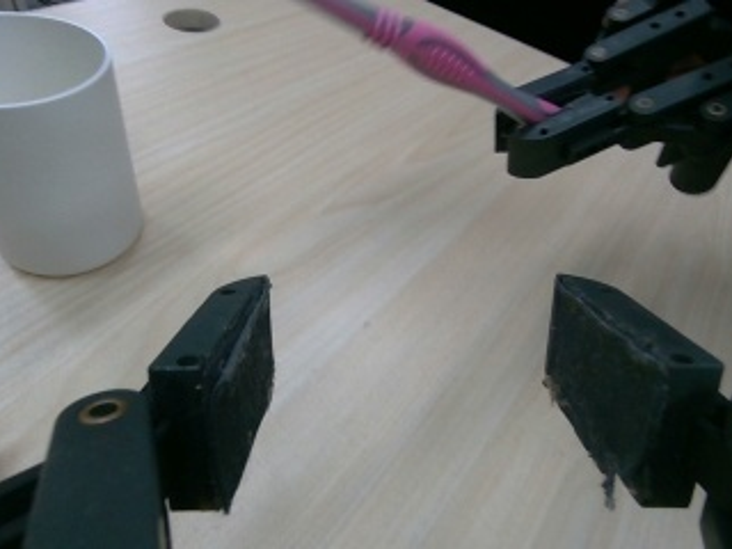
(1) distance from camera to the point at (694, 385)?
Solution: approx. 0.065 metres
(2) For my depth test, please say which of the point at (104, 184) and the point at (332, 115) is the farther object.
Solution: the point at (332, 115)
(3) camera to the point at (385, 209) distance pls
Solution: approx. 0.318 metres
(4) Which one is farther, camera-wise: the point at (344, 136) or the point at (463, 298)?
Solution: the point at (344, 136)
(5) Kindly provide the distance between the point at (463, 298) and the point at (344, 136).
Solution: approx. 0.163 metres
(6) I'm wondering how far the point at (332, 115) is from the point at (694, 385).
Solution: approx. 0.353 metres
